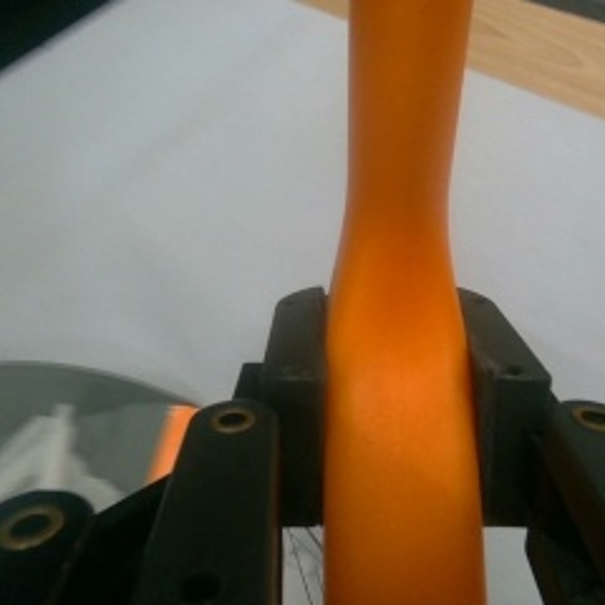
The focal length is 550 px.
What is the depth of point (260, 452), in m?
0.07
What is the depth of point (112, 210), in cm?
26.6
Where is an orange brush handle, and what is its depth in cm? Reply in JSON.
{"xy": [402, 447], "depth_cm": 7.4}
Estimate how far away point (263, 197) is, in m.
0.26
